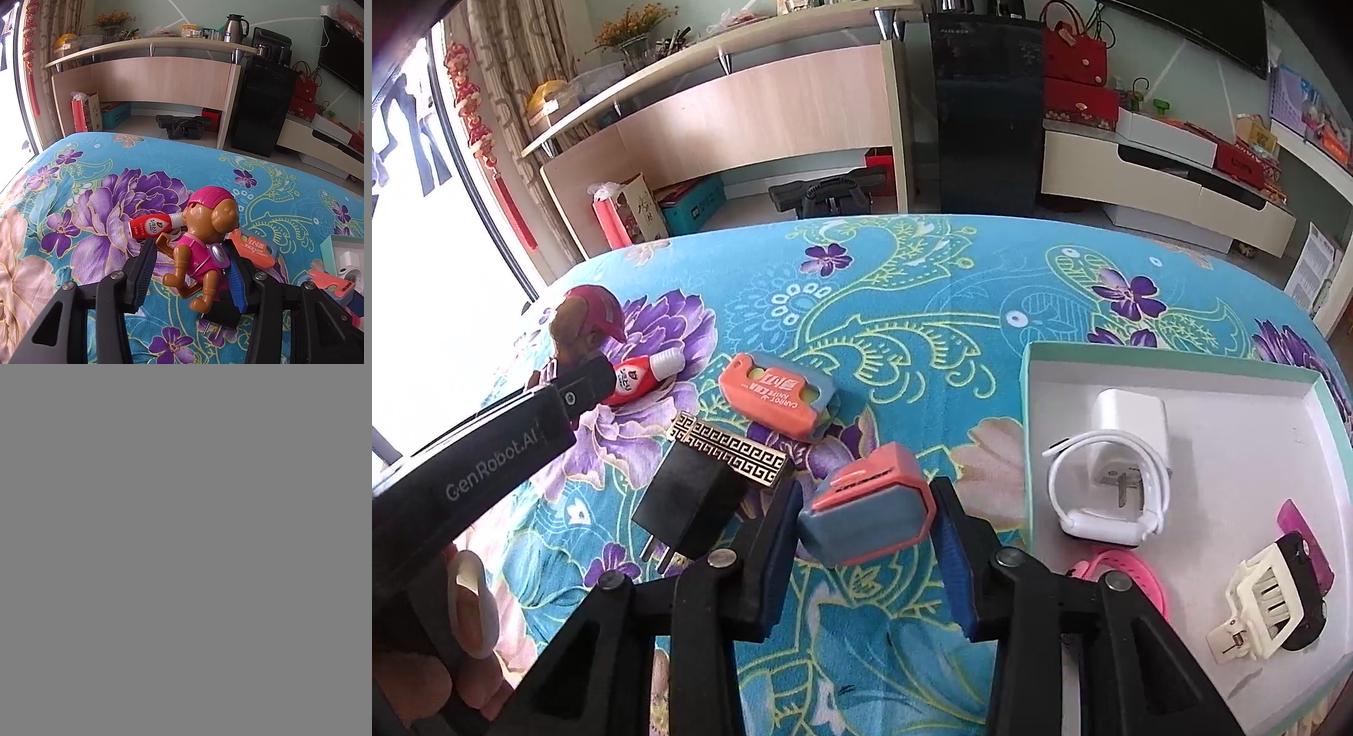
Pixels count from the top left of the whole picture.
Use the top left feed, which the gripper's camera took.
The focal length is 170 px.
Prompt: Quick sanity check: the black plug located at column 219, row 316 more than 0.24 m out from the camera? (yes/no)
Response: no

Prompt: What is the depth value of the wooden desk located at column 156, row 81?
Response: about 1.189 m

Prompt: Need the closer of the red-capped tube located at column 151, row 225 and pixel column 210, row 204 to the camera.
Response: pixel column 210, row 204

